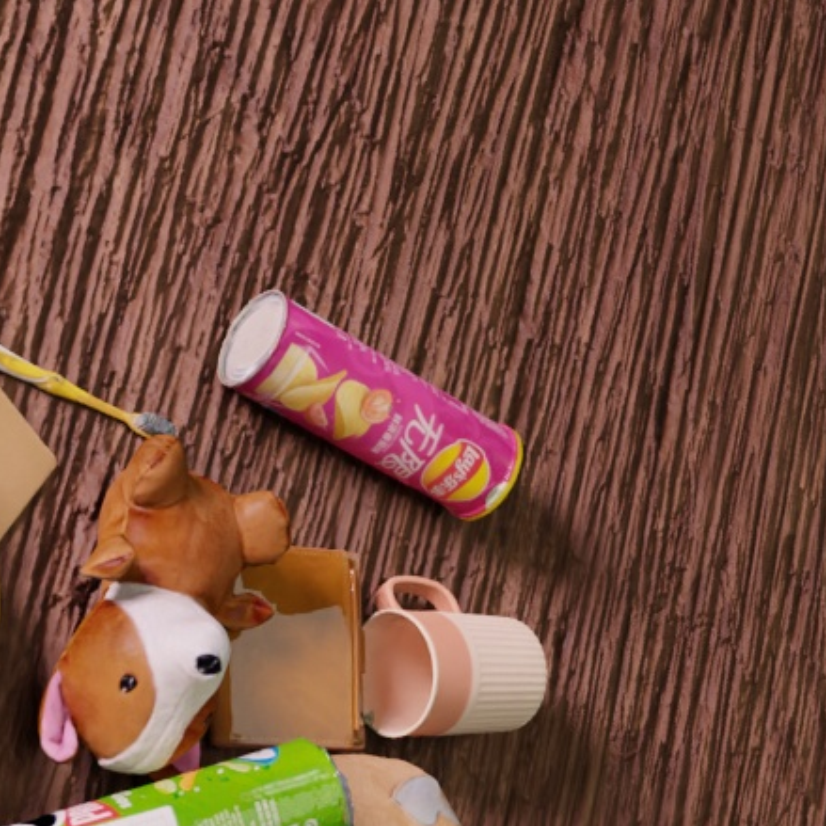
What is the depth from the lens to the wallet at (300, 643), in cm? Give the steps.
Edges: (290, 547), (290, 740)
Actual size across the line of sight ≈ 12.3 cm
Size in pixels = 740 - 547 = 193 px
Focal length ≈ 1730 px
Distance = focal length * actual size / size in pixels = 1730 * 12.3 / 193 = 110.3 cm
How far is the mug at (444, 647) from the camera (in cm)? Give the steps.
Edges: (364, 661), (547, 661)
Actual size across the line of sight ≈ 12.2 cm
Size in pixels = 547 - 364 = 183 px
Distance = focal length * actual size / size in pixels = 1730 * 12.2 / 183 = 115.3 cm
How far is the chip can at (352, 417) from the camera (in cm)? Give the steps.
Edges: (229, 326), (513, 486)
Actual size across the line of sight ≈ 21.6 cm
Size in pixels = sqrt((513 - 229)^2 + (486 - 326)^2) = 326 px
Distance = focal length * actual size / size in pixels = 1730 * 21.6 / 326 = 114.6 cm
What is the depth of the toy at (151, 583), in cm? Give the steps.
Edges: (166, 434), (59, 762)
Actual size across the line of sight ≈ 20.2 cm
Size in pixels = sqrt((166 - 59)^2 + (762 - 434)^2) = 345 px
Distance = focal length * actual size / size in pixels = 1730 * 20.2 / 345 = 101.3 cm
